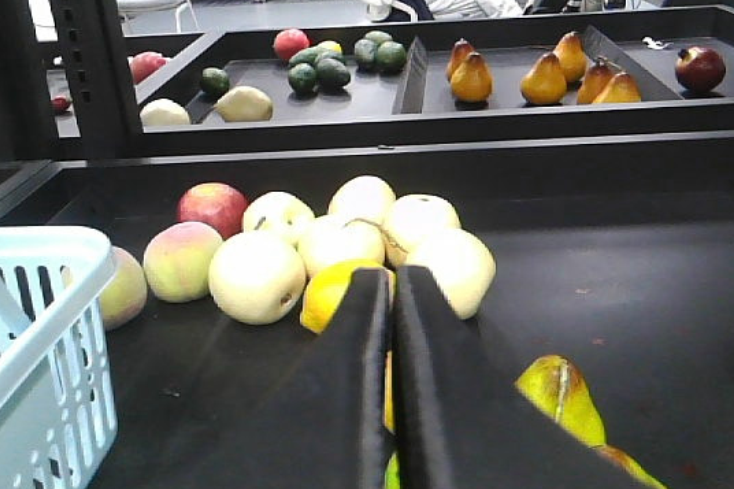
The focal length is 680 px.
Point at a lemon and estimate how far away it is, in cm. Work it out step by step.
Location: (323, 295)
Edges: (300, 322), (361, 259)
Size in the image = √((361 − 300)² + (322 − 259)²) = 88 px
Actual size ≈ 7.3 cm
Distance = focal length × actual size ÷ size in the image = 680 × 7.3 ÷ 88 = 56.4 cm
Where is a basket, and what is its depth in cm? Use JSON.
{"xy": [34, 425], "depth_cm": 37.8}
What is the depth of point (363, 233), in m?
0.64
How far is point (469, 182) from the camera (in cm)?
82.5
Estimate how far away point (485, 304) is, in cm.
62.4
